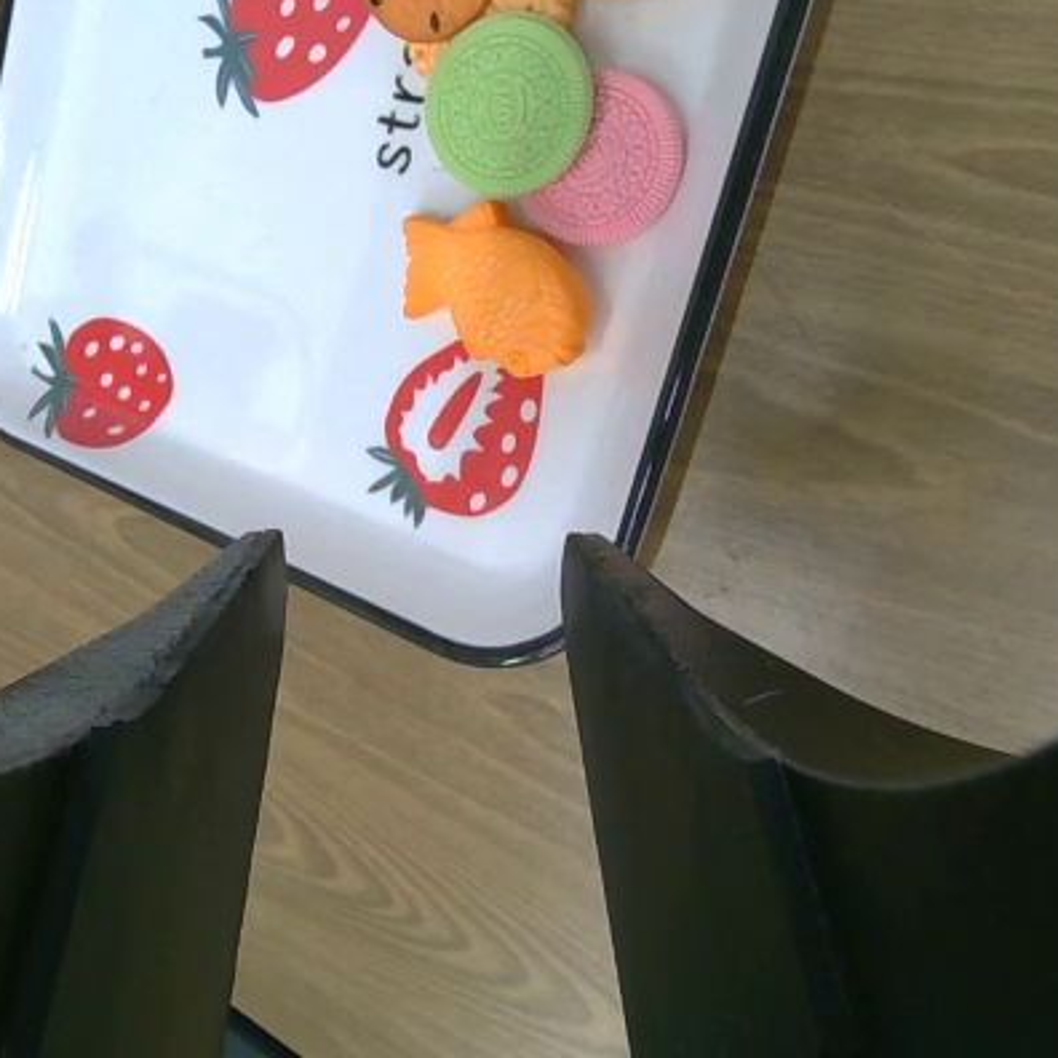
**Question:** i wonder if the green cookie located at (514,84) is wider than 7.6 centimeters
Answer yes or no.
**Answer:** No

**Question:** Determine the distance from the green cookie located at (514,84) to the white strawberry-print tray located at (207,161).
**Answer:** 11.8 centimeters

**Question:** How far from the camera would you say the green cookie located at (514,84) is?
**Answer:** 25.8 centimeters

